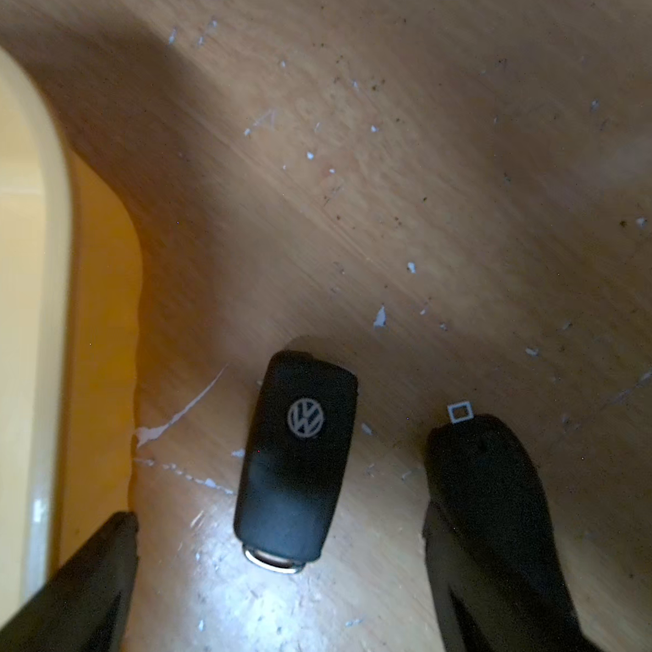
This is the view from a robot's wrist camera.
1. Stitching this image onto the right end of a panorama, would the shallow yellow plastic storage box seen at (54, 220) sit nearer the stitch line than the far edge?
Yes.
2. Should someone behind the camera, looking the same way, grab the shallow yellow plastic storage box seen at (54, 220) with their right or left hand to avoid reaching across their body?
Left.
